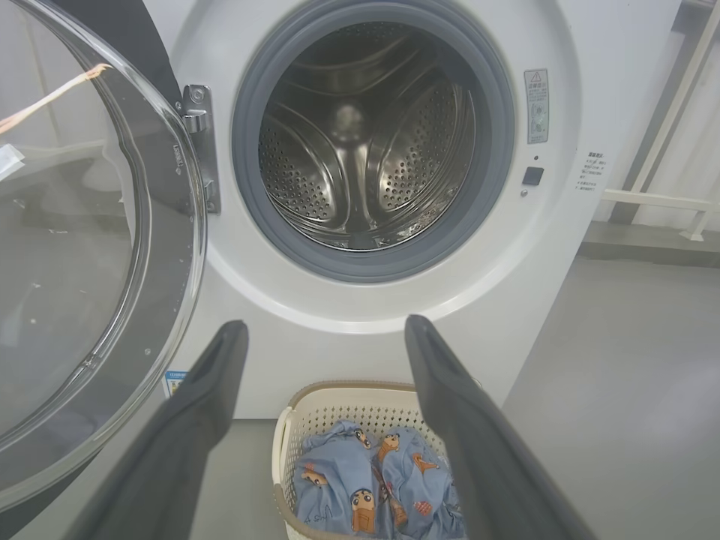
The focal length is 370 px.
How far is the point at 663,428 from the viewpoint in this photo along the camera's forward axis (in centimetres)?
75.3

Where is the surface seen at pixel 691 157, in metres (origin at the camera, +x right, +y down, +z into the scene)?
(1.264, -0.431, 1.469)

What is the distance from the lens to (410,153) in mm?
783

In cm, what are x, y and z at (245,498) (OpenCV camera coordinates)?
(-16.8, 33.7, 51.4)

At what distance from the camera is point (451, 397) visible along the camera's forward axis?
3.00 inches

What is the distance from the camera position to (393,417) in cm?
59.2

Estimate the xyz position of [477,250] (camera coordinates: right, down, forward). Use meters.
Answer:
(0.161, -0.025, 0.528)

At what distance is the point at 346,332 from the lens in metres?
0.54

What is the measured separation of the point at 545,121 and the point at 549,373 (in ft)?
2.04

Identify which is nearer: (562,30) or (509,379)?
(562,30)

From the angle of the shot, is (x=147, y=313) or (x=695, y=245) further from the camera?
(x=695, y=245)

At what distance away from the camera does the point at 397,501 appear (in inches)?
18.73

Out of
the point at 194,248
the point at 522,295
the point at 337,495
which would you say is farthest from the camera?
the point at 522,295

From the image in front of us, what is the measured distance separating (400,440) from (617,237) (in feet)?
4.71

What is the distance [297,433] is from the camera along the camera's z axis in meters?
0.54

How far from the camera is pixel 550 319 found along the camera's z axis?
1.05 metres

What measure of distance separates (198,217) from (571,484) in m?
0.69

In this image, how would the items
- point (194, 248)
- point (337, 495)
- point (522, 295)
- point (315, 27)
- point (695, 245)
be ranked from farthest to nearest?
1. point (695, 245)
2. point (522, 295)
3. point (337, 495)
4. point (315, 27)
5. point (194, 248)

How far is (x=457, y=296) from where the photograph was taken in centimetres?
55.3

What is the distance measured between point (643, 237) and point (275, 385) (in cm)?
163.8

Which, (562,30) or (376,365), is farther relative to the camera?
(376,365)

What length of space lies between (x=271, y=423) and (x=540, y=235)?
1.704 feet

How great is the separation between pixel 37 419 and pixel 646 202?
1.96 m
